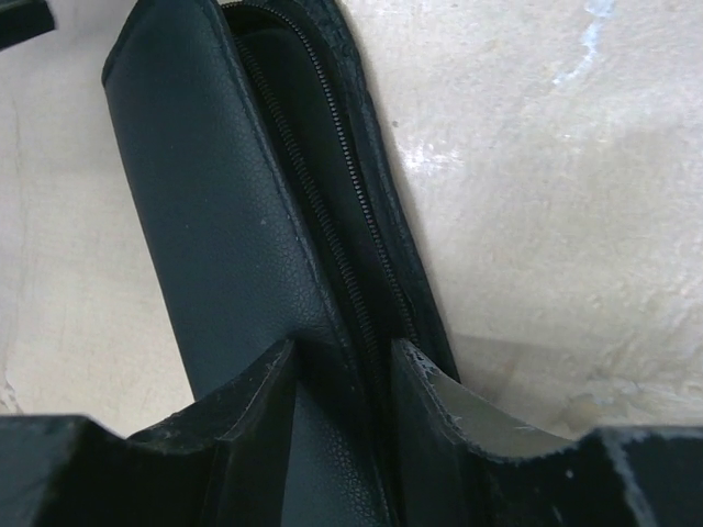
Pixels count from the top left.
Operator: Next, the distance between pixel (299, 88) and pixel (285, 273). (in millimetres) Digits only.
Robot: 61
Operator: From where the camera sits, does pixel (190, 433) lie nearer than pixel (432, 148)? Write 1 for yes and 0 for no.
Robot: 1
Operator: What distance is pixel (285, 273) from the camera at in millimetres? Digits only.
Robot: 143
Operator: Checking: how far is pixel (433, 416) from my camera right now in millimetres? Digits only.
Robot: 84
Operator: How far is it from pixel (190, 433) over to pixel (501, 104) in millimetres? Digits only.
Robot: 116
